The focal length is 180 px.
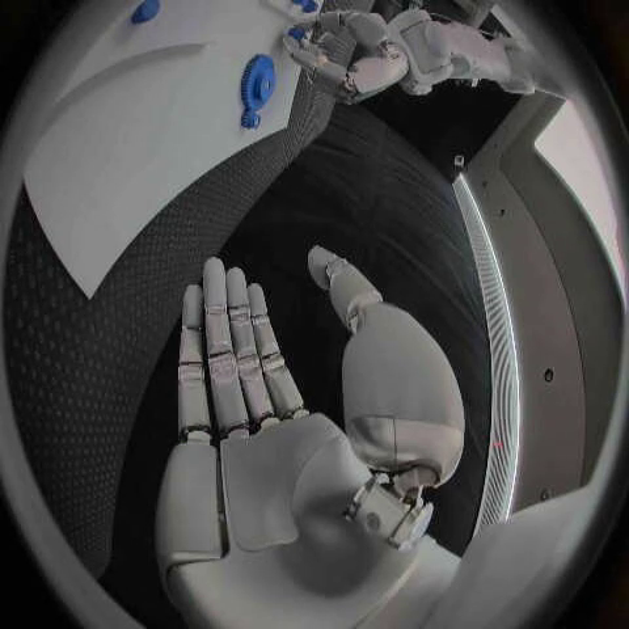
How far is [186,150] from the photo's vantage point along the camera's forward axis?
11.9 cm
